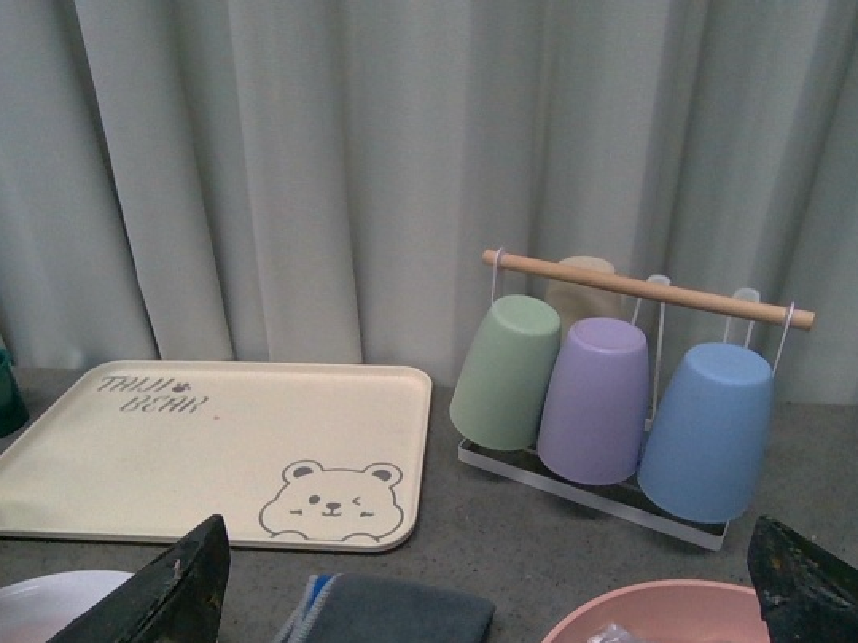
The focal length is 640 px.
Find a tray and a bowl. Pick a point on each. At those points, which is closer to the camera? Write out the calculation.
Tray: pixel (304, 452), depth ≈ 59.0 cm
Bowl: pixel (690, 616), depth ≈ 32.5 cm
Compare the depths: 32.5 < 59.0
Answer: bowl
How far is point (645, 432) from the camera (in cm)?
47.4
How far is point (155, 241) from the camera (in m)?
0.616
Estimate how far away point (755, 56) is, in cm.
53.1
